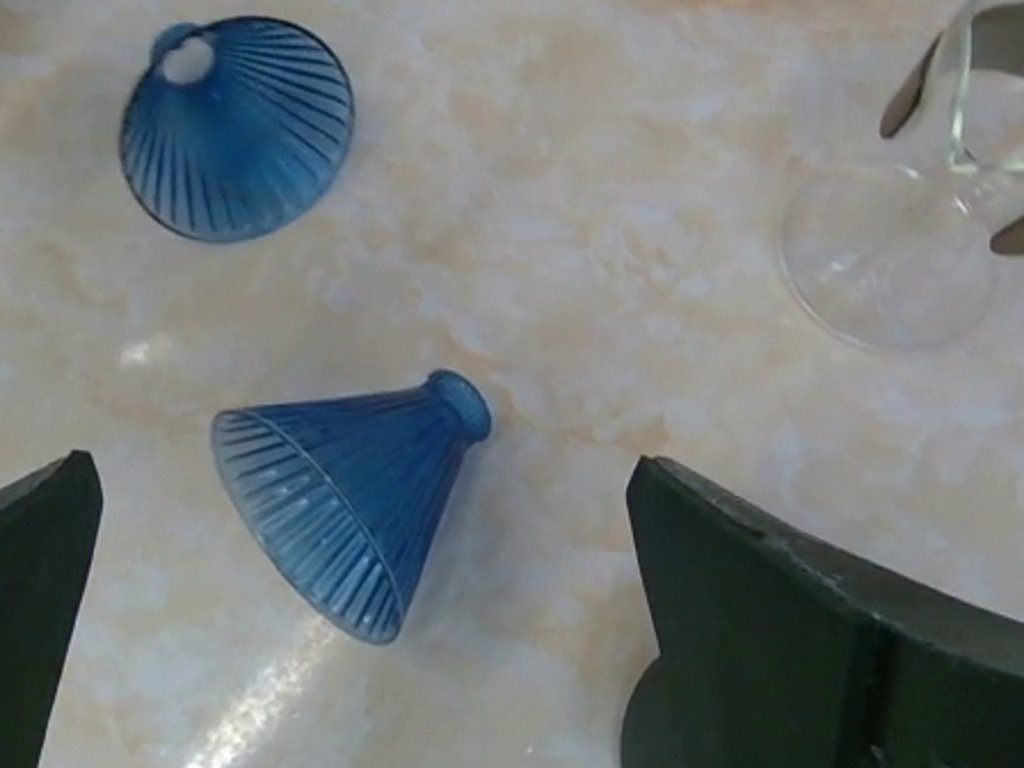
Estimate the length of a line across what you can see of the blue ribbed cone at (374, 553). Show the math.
Real size ≈ 8.0 cm
Opposite edges: (345, 398), (391, 638)
Size in pixels = sqrt((391 - 345)^2 + (638 - 398)^2) = 244 px
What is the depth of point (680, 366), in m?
0.349
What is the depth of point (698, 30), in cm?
39.2
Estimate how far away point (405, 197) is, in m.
0.382
